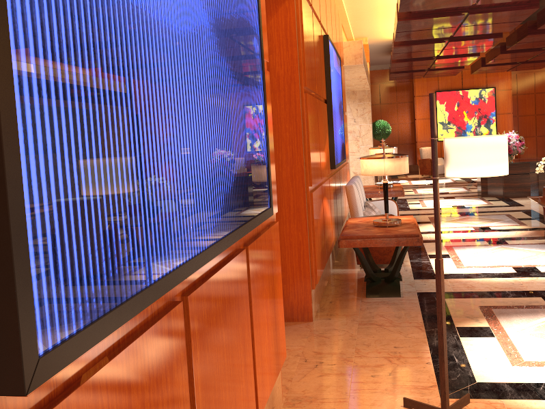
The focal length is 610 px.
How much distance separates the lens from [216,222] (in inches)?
74.4

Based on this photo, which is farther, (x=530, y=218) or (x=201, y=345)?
(x=530, y=218)

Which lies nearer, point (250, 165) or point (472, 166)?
point (250, 165)

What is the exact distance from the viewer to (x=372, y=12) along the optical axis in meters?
13.2

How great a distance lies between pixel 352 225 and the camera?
592 cm

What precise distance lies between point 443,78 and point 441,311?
62.5ft

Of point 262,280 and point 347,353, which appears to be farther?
point 347,353

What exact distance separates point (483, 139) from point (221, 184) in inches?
57.2

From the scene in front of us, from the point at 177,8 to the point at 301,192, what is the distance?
10.8 ft

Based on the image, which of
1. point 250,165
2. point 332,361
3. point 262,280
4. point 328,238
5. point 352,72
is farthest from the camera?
point 352,72

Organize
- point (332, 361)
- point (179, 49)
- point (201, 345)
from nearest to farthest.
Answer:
1. point (179, 49)
2. point (201, 345)
3. point (332, 361)

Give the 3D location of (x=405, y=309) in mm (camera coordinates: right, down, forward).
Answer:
(1113, 880, 5099)

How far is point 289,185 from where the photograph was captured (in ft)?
15.9

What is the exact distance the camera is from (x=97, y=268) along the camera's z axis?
43.4 inches

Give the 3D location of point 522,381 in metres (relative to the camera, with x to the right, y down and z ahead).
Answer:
(1.45, 1.02, 3.53)

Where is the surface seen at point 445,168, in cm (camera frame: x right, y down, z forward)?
(86, -18, 298)

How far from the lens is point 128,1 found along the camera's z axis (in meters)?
1.28

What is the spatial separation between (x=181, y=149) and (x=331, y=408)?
223cm

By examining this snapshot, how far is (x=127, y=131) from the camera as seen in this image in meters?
1.25

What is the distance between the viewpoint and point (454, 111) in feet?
68.0

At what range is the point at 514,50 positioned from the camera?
1477cm

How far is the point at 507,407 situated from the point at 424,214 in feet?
26.0

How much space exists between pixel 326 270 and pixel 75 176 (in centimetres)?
523
